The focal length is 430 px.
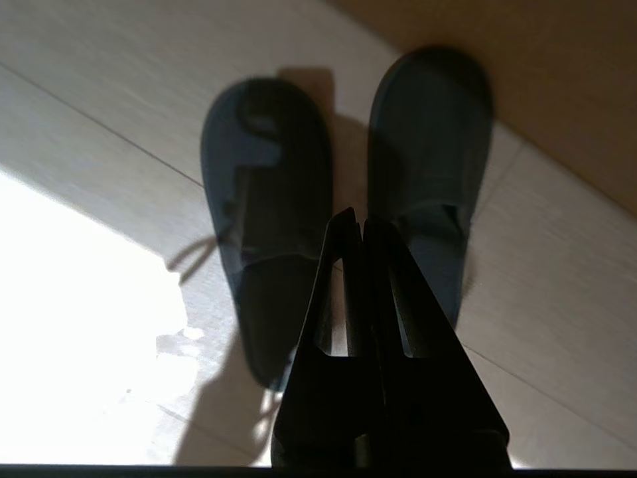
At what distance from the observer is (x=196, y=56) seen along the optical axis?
0.36 meters

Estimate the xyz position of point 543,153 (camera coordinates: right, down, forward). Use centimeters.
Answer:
(20.8, -7.9, 39.0)

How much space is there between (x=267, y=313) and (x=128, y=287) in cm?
12.5

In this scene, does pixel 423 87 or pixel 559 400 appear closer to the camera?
pixel 423 87

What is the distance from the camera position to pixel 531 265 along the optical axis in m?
0.40

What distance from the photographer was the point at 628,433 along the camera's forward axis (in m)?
0.43

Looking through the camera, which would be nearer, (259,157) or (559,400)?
(259,157)

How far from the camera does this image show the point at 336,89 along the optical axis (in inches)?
14.61

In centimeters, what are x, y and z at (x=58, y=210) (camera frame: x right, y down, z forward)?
(-22.2, -2.4, 36.7)

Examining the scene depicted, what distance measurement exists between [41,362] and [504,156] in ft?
1.50

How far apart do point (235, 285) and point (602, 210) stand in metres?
0.35

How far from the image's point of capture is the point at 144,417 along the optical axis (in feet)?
1.29

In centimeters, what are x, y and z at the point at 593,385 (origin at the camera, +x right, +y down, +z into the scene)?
(27.8, 14.8, 42.2)

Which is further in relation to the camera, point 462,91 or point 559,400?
point 559,400

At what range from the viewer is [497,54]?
14.84 inches

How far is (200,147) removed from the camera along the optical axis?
14.49 inches

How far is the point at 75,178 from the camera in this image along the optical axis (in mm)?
365

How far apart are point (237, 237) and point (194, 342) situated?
0.354ft

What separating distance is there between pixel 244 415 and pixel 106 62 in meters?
0.33

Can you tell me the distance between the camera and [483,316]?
40.6cm

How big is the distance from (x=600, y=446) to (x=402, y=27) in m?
0.46
